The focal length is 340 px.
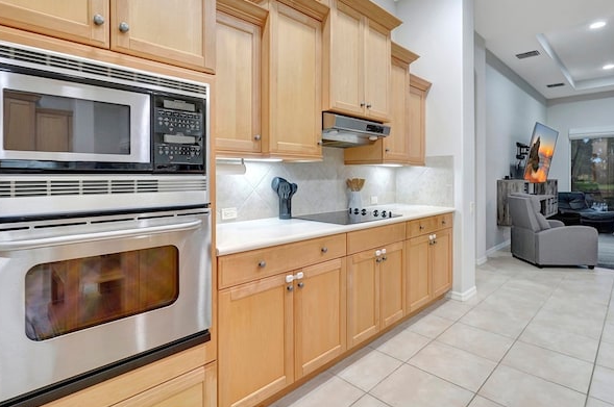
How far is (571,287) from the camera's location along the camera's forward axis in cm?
395

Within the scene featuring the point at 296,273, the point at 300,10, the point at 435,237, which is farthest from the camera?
the point at 435,237

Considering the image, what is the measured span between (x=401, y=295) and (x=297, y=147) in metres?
1.50

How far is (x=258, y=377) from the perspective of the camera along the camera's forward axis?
1.75 meters

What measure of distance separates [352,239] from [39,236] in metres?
1.67

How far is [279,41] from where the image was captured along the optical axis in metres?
2.14

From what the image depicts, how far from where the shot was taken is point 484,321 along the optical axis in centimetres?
305

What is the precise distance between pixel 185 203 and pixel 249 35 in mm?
1220

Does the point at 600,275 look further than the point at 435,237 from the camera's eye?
Yes

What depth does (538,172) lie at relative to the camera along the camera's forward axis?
6.61 m

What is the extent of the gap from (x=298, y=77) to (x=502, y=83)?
5310 mm

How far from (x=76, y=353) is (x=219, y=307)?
574 millimetres

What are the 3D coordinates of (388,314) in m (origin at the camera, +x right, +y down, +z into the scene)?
(0.63, 0.86, 2.64)

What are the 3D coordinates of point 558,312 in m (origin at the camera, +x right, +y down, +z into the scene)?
(2.37, 1.03, 3.23)

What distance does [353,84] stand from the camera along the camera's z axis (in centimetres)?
257

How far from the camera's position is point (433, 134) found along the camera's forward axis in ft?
12.0

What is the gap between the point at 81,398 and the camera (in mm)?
1181

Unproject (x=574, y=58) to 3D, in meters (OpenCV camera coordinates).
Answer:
(4.93, -2.67, 6.34)

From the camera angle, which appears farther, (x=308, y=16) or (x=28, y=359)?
(x=308, y=16)

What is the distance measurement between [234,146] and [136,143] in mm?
760

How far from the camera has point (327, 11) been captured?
93.1 inches

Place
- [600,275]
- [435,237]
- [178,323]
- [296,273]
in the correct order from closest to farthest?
1. [178,323]
2. [296,273]
3. [435,237]
4. [600,275]

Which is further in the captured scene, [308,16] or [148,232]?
[308,16]
